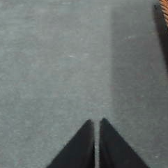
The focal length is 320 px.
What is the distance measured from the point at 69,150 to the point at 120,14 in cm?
37.6

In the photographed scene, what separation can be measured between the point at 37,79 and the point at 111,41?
108 mm

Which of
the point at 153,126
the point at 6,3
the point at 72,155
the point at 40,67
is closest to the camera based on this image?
the point at 72,155

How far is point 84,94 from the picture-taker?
1.048 feet

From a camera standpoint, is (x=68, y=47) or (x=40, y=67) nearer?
(x=40, y=67)

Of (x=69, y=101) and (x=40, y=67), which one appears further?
(x=40, y=67)

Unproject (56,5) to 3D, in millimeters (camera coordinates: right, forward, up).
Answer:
(-44, 494, 125)

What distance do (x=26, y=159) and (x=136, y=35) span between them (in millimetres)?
216

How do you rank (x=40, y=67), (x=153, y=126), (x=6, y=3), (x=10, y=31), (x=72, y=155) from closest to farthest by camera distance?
(x=72, y=155), (x=153, y=126), (x=40, y=67), (x=10, y=31), (x=6, y=3)

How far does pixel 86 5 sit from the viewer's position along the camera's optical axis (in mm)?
484

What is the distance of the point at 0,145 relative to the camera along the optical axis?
10.96 inches

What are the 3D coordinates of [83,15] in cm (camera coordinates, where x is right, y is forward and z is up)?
(-0.1, 45.6, 10.0)

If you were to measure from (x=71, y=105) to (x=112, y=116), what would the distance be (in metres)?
0.04

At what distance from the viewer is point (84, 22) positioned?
440 millimetres

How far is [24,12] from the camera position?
483 mm

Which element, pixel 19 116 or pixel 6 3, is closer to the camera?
pixel 19 116

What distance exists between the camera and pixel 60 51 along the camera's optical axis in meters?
0.39

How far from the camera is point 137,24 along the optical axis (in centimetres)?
42.1

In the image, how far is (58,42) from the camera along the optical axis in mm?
404

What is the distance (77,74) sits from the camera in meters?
0.35

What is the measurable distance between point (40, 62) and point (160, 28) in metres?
0.16

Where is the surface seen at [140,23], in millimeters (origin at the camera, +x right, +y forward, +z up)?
(77, 424, 83)

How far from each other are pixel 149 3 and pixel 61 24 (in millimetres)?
140
